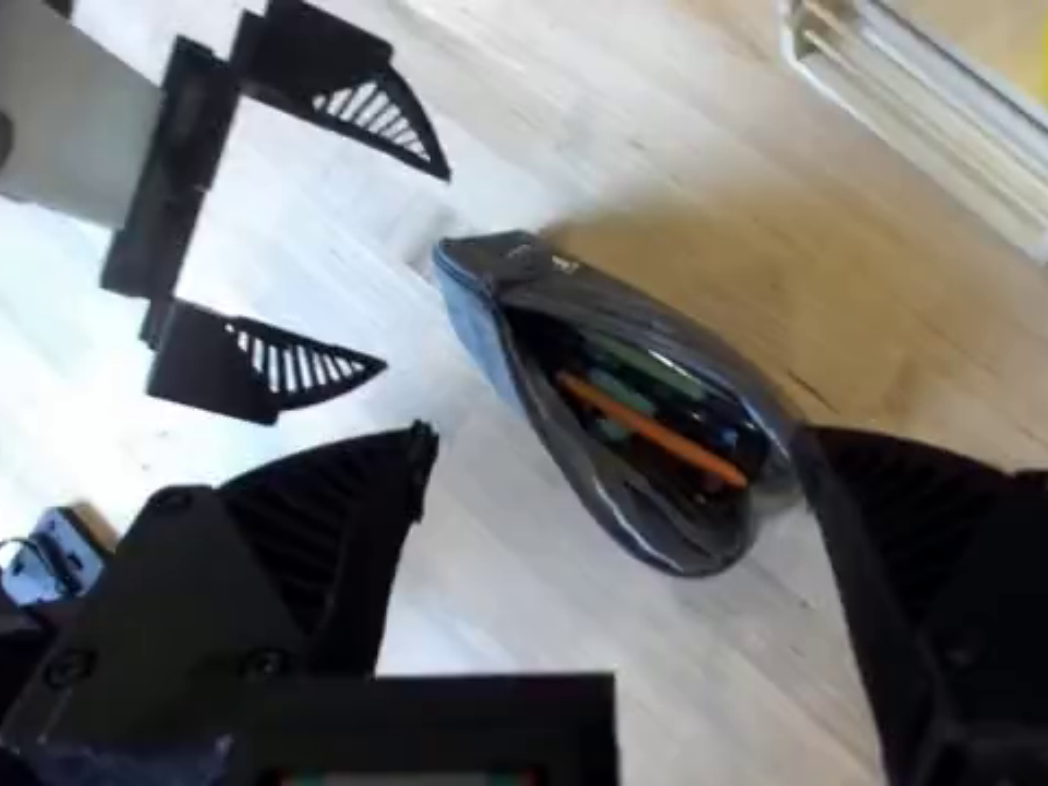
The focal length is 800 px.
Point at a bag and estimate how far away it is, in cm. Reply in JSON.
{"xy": [662, 422], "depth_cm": 42.7}
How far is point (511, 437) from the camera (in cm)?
48.8
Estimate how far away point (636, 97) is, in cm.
49.7
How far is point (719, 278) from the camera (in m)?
0.466
